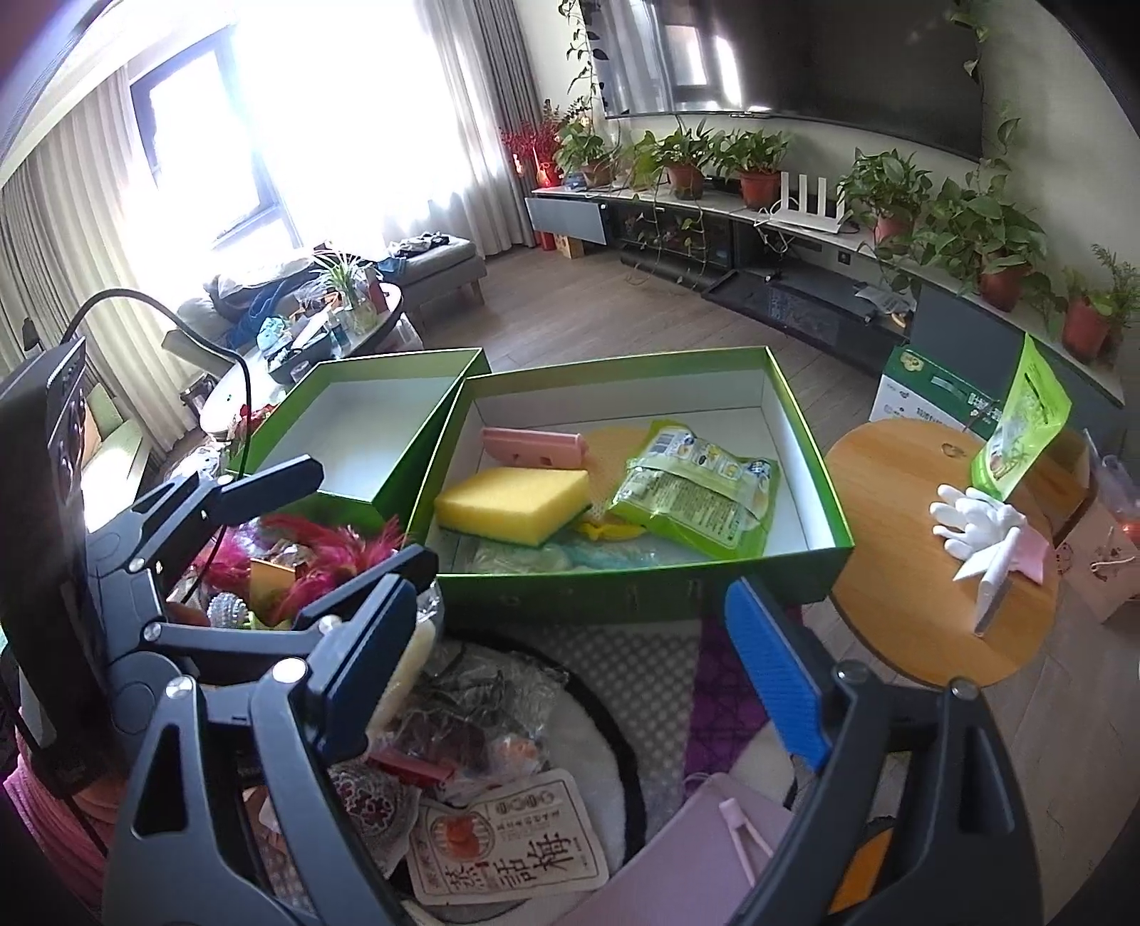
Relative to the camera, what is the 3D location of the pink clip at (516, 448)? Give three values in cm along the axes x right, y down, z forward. (-4.8, -1.3, 36.2)
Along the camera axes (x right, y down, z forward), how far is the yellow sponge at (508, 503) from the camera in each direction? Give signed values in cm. (-4.2, 2.5, 27.6)
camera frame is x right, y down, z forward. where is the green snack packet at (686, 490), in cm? (7.9, 1.9, 29.9)
